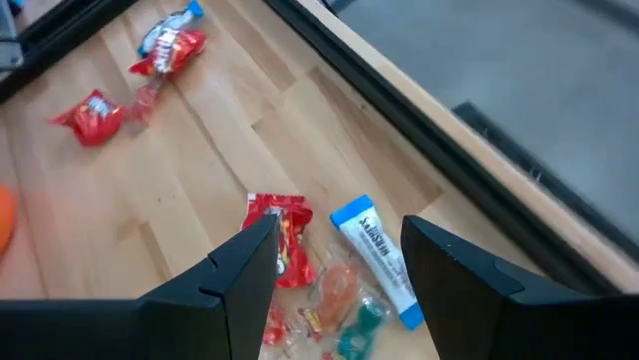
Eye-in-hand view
Operator: what depth is the blue-and-white bar located at (376, 257) at
Answer in mm.
Robot: 226
Operator: Quick one: depth of the red packet located at (285, 232) in mm?
Robot: 244
Operator: Next, the distance between the red packet located at (285, 232) and the spot at (163, 235). Answer in mm.
Robot: 127
Operator: Let me check the distance from the spot at (620, 164) to the blue-and-white bar located at (376, 257). Answer in mm.
Robot: 1158
